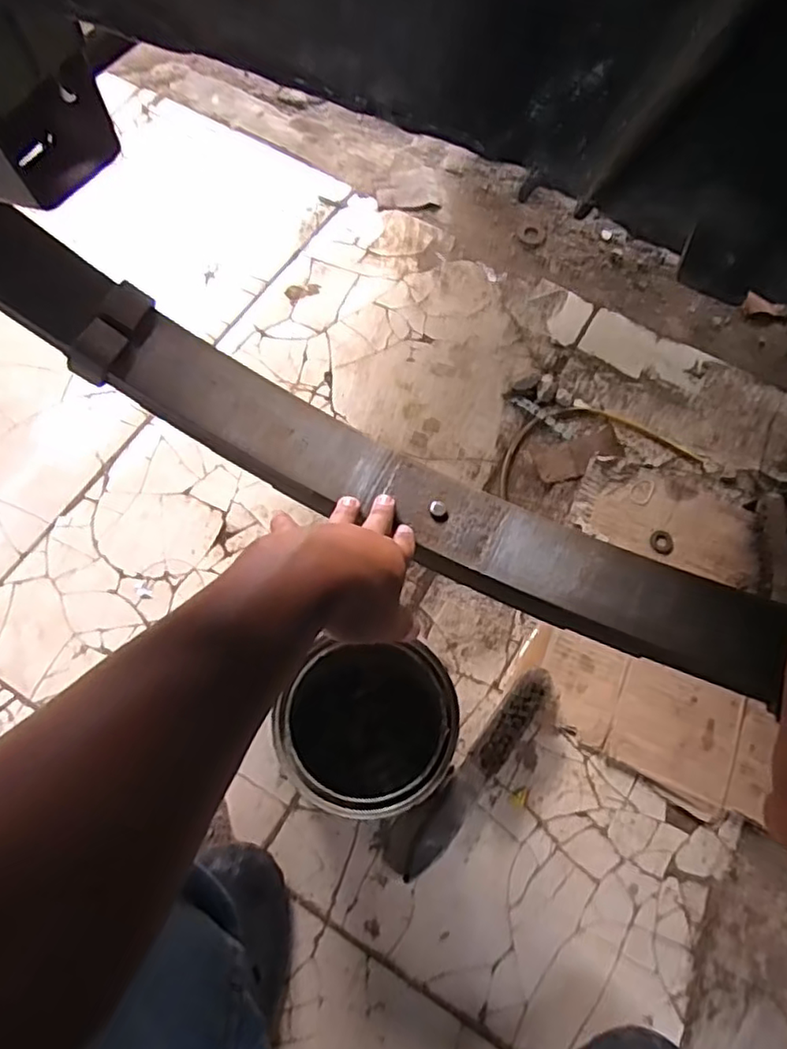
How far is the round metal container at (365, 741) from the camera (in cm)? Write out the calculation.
Edge pixels: (271, 726), (460, 726)
Real size ≈ 17.3 cm
Size in the image = 460 - 271 = 189 px
Focal length ≈ 630 px
Depth = focal length · real size / size in the image = 630 · 17.3 / 189 = 57.7 cm
